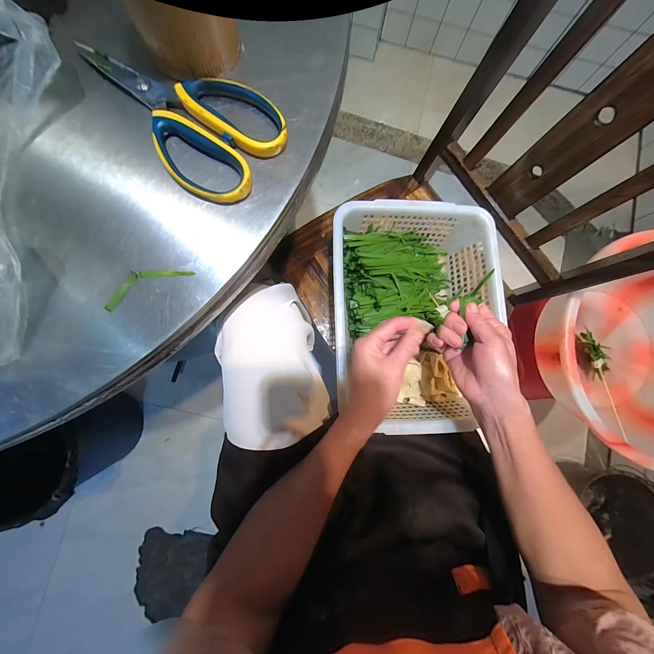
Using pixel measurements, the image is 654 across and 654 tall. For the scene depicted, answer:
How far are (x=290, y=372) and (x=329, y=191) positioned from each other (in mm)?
887

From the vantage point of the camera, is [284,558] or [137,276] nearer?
[137,276]

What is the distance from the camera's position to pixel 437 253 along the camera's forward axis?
0.544m

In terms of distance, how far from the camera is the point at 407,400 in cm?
46.9

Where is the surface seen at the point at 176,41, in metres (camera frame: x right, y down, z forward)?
(-0.118, -0.224, 0.217)

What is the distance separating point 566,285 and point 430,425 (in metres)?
0.316

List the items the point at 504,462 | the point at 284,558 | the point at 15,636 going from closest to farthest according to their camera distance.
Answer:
the point at 284,558
the point at 504,462
the point at 15,636

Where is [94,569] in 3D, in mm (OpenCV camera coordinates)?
(-734, 766, 871)

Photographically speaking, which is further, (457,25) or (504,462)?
(457,25)

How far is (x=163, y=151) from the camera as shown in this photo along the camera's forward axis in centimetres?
22.5

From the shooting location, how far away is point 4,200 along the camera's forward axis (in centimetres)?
22.5

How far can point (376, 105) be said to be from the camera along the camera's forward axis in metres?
1.034

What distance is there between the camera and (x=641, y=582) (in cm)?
74.8

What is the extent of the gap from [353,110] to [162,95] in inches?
40.66

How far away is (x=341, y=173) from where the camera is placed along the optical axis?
100.3 centimetres

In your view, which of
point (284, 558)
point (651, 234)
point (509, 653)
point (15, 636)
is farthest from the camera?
point (15, 636)

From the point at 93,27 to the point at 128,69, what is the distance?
0.206ft

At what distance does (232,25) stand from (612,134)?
413mm

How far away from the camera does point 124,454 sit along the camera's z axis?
0.877 metres

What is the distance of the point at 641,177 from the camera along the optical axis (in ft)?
1.031

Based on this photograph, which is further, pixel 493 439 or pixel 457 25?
pixel 457 25

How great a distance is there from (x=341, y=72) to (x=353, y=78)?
0.978m

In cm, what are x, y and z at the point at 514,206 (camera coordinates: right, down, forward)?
(30.9, -19.8, 45.5)
